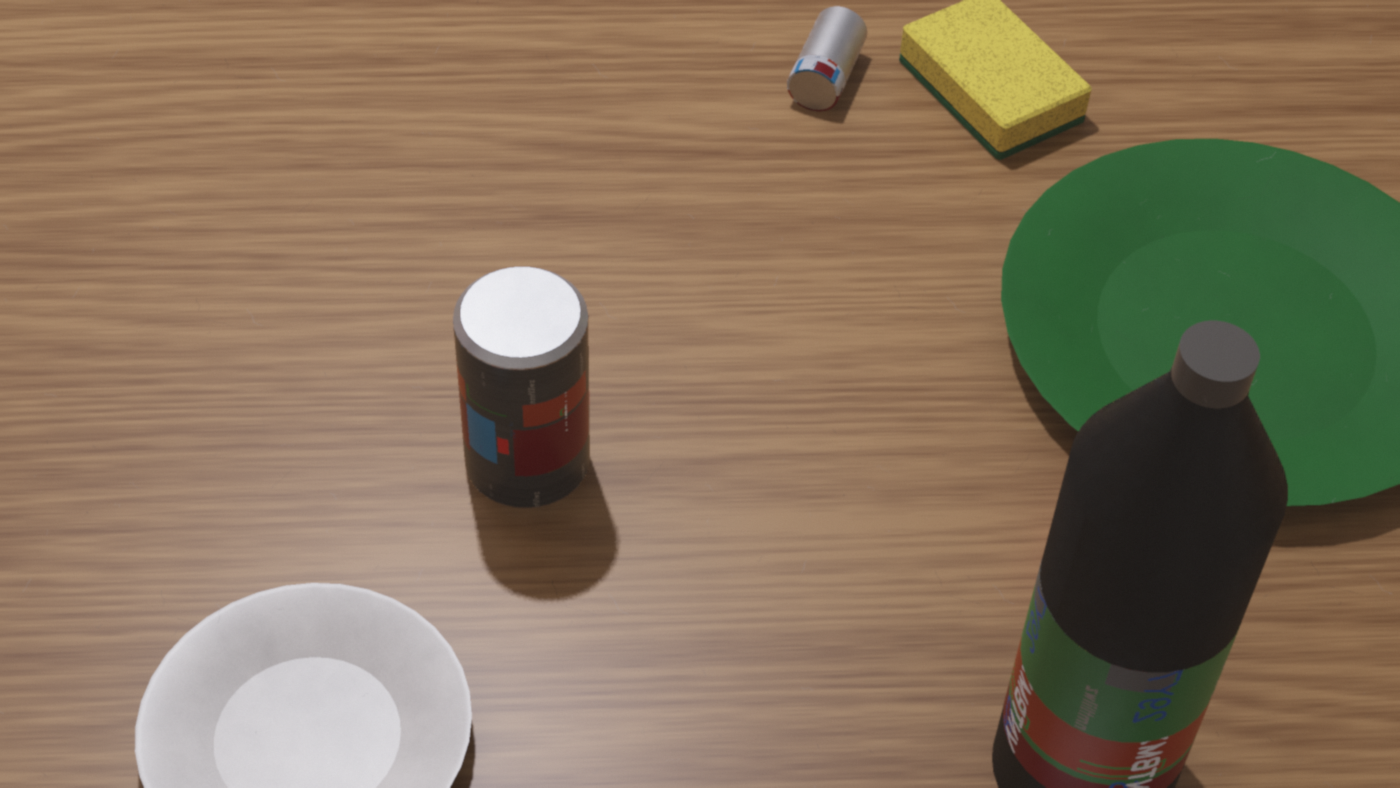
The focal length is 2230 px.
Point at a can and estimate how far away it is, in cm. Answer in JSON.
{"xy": [523, 385], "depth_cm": 107.8}
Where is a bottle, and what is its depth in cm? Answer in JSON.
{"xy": [1144, 576], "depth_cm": 87.9}
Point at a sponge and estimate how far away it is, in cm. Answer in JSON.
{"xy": [994, 75], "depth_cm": 133.9}
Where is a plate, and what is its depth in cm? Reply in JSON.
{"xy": [1237, 263], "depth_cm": 128.2}
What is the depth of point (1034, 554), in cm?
115.4
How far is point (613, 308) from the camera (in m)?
1.251
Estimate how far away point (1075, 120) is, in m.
1.351
